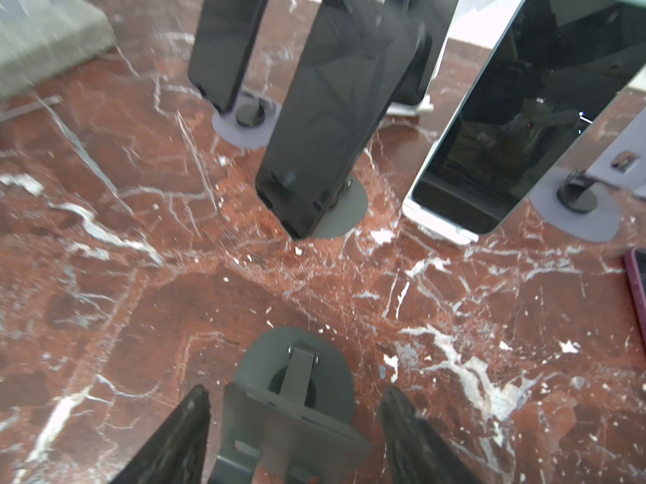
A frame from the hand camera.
Is the x-value of the phone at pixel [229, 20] larger than that of the grey block at pixel [7, 60] in the image? Format: JSON
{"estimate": "yes"}
If the wrist camera were rolled a half turn about its viewing axis before the shot, which side of the phone would the grey block at pixel [7, 60] appear on, right or left? Format: JSON
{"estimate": "right"}
